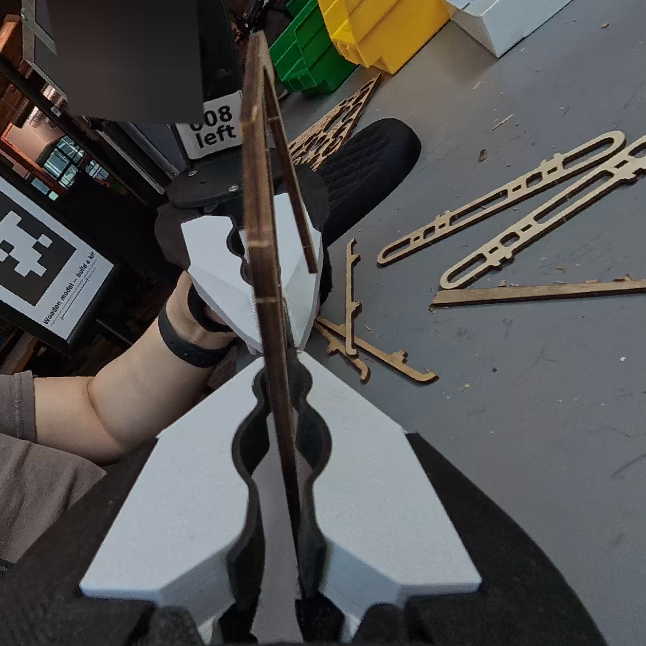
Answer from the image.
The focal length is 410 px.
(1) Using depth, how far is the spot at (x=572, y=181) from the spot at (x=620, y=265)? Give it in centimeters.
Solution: 6.6
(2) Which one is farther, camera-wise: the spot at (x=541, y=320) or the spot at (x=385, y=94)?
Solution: spot at (x=385, y=94)
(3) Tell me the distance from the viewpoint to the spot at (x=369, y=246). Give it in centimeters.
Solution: 31.5
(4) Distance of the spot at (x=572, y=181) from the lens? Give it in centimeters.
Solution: 22.4
